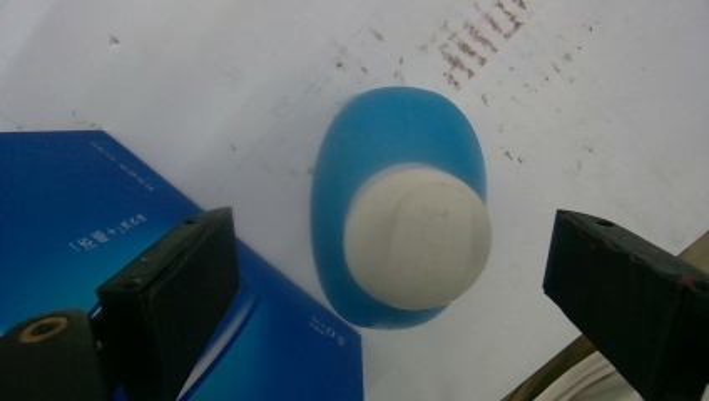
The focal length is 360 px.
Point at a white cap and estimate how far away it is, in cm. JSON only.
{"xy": [417, 226], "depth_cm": 7.1}
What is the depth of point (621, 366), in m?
0.073
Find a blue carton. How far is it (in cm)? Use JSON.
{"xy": [89, 206], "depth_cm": 18.3}
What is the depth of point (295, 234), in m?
0.276
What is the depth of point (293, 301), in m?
0.259
